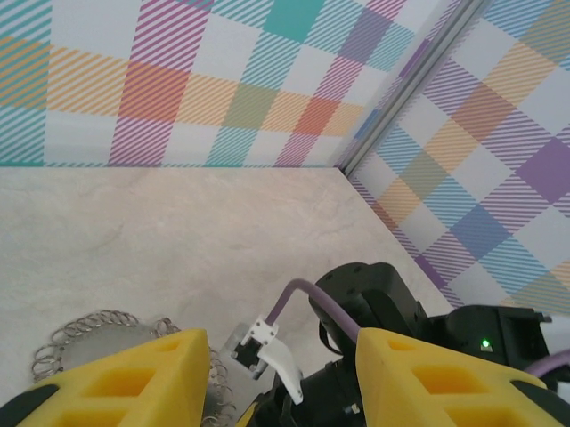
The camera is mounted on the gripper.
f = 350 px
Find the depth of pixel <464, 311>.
approx. 0.273 m
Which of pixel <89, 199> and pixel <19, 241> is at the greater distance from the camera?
pixel <89, 199>
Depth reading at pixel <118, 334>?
approx. 0.375 m
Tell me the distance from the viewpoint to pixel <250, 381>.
approx. 0.407 m
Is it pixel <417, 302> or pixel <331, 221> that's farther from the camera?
pixel <331, 221>
